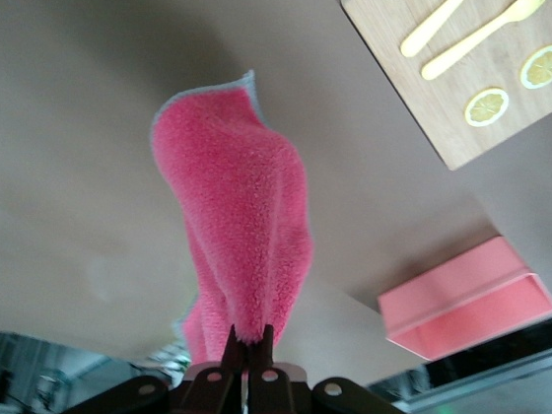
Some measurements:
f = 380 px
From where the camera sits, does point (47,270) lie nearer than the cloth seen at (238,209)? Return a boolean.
false
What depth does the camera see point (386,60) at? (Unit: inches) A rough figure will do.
~18 inches
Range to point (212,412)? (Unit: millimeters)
~96 millimeters
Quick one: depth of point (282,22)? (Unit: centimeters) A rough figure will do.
~41 centimeters
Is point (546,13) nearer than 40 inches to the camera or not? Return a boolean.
true
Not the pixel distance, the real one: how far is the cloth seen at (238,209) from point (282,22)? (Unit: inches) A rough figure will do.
~13 inches
